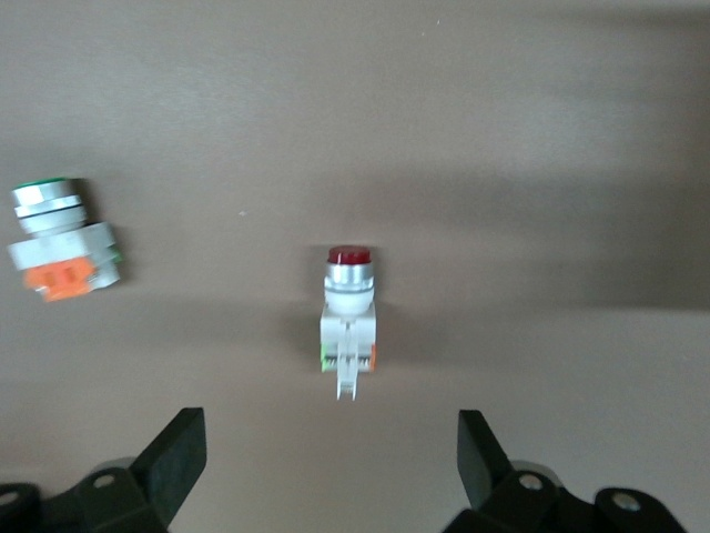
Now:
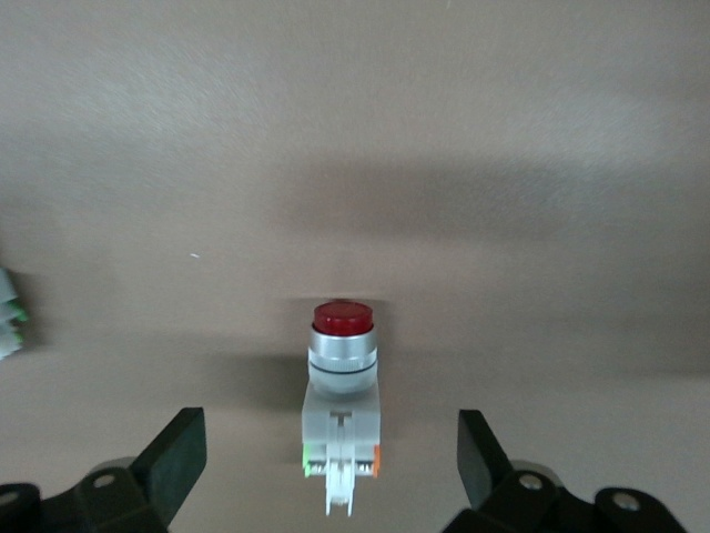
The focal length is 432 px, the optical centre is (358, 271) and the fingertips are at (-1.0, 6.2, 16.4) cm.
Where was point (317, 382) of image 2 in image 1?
[331, 299]
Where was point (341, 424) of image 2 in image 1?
[348, 329]
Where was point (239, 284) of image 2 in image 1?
[274, 235]
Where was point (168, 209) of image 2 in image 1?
[224, 179]
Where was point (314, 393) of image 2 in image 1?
[329, 309]
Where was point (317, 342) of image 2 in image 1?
[331, 271]
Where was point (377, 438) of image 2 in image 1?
[374, 338]
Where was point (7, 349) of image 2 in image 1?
[107, 281]
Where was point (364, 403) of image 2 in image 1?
[364, 314]
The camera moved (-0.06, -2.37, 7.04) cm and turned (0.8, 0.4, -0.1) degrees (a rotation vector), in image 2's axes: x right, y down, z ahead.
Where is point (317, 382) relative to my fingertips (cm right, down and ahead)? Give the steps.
In image 1: (331, 299)
Lens distortion: small
Without the rotation = (331, 299) rotated by (-0.8, -0.4, 0.1) degrees = (328, 305)
Shift in y = 305 - 382 = -77 px
Pixels from centre = 305 - 271 = 34 px
Depth = (focal length * move down - pixels from centre * move ahead) / shift = (432 * (-2.37) - 34 * 7.04) / (-77) = (-1023.84 - 239.36) / (-77) = -1263.2 / (-77) = 16.4 cm
Right of the camera = (x - centre x) * depth / focal length = (317 - 358) * 16.4 / 432 = -1.6 cm
Down from the camera = (y - centre y) * depth / focal length = (382 - 271) * 16.4 / 432 = 4.2 cm
From the fingertips = (right, down, depth) - fingertips = (-1.6, 4.2, 16.4) - (-1.0, 6.2, 16.4) = (-0.6, -2.0, 0.0) cm
Is that point where the fingertips would close? no
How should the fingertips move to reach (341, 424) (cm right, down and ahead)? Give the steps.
In image 1: (348, 329)
Lens distortion: small
Without the rotation = (348, 329) rotated by (-0.8, -0.4, 0.1) degrees = (345, 335)
Shift in y = 335 - 424 = -89 px
Pixels from centre = 335 - 271 = 64 px
Depth = (focal length * move down - pixels from centre * move ahead) / shift = (432 * (-2.37) - 64 * 7.04) / (-89) = (-1023.84 - 450.56) / (-89) = -1474.4 / (-89) = 16.6 cm
Right of the camera = (x - centre x) * depth / focal length = (341 - 358) * 16.6 / 432 = -0.7 cm
Down from the camera = (y - centre y) * depth / focal length = (424 - 271) * 16.6 / 432 = 5.9 cm
From the fingertips = (right, down, depth) - fingertips = (-0.7, 5.9, 16.6) - (-1.0, 6.2, 16.4) = (0.3, -0.3, 0.2) cm
Is that point where the fingertips would close? yes
